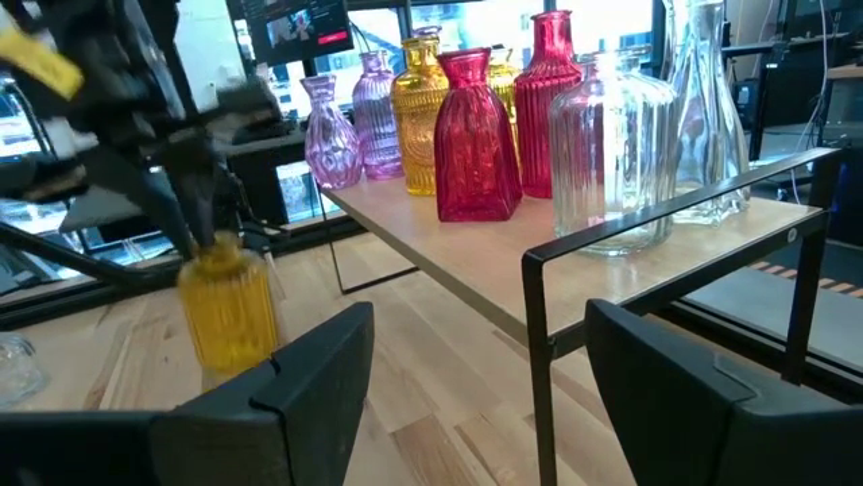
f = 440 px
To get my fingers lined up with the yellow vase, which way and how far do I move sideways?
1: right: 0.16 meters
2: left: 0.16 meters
2

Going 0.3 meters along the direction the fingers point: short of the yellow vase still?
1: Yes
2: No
2

